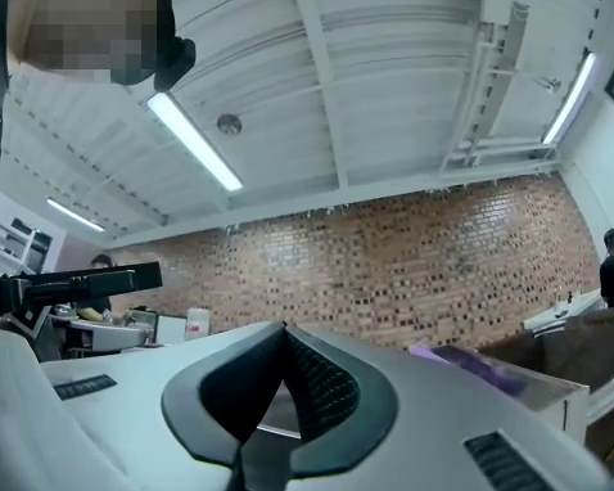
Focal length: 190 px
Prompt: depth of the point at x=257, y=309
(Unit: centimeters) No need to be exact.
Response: ~269 cm.

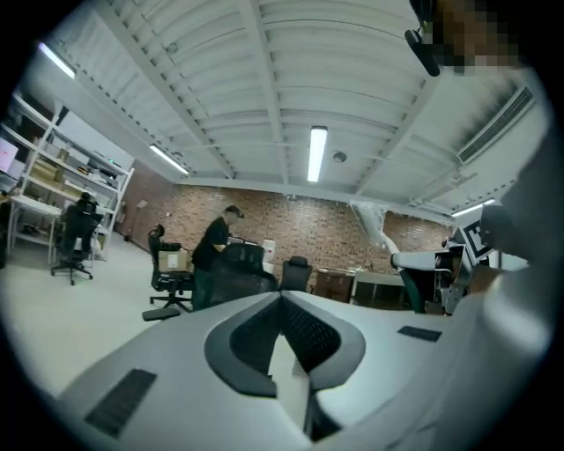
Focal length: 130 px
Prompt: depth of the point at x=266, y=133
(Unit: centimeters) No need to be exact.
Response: ~274 cm.

